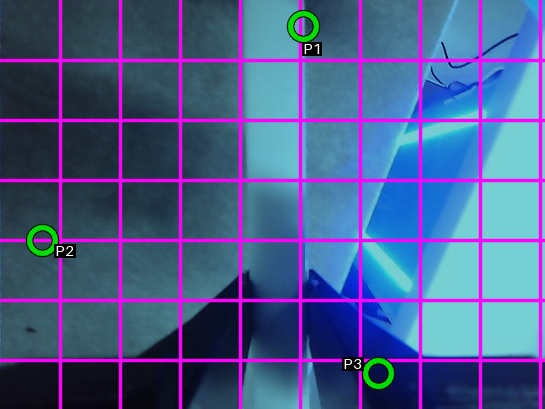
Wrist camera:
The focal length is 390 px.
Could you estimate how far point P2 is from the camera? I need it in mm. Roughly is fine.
205 mm.

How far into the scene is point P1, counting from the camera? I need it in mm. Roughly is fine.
108 mm.

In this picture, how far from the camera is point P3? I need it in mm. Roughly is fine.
66 mm.

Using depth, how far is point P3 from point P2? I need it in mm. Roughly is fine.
199 mm.

